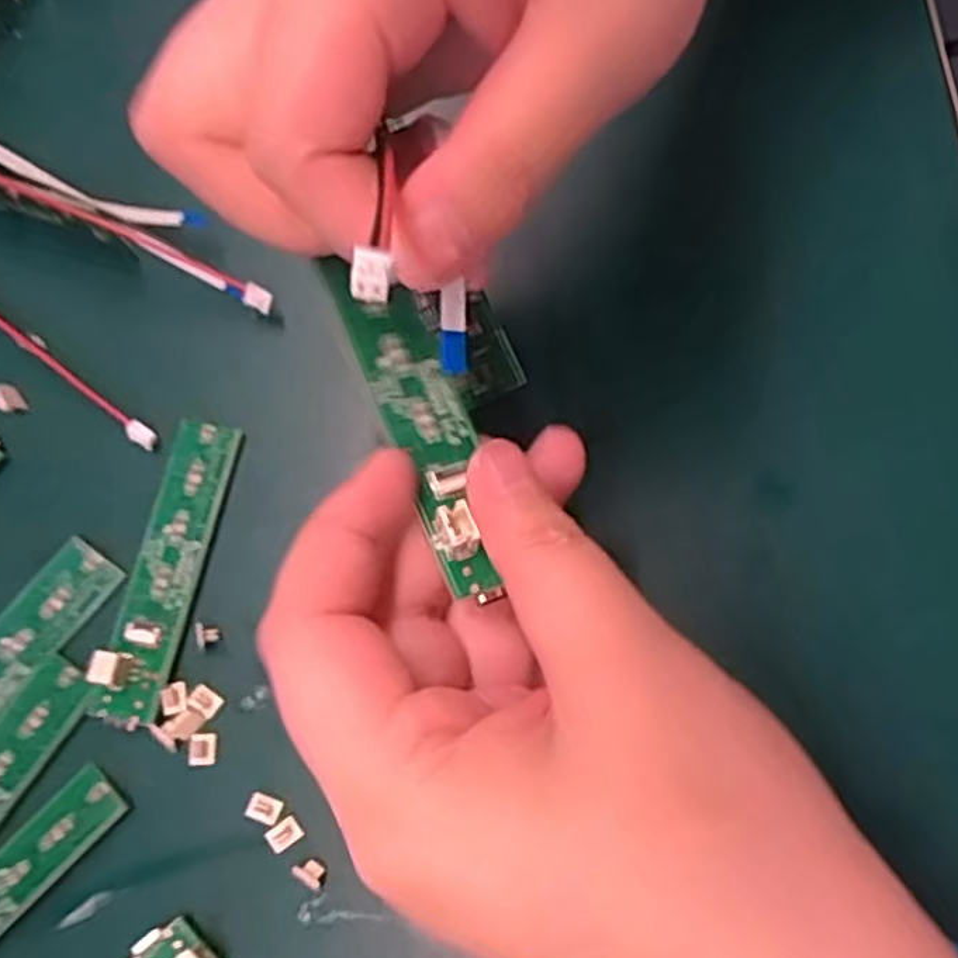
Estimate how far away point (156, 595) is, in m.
0.223
